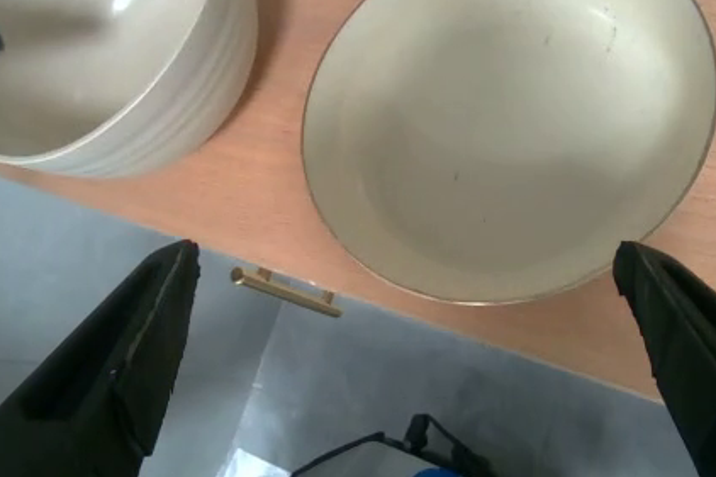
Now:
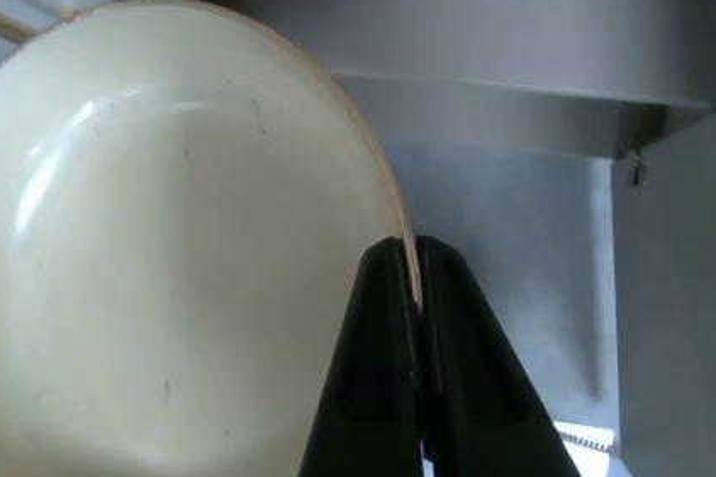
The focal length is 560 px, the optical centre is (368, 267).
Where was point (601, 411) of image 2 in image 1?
out of view
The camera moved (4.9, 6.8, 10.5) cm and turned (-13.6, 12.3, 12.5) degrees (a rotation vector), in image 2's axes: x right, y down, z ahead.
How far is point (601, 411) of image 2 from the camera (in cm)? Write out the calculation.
In image 1: out of view, so can't triangulate
Depth by eye ≈ 86.5 cm
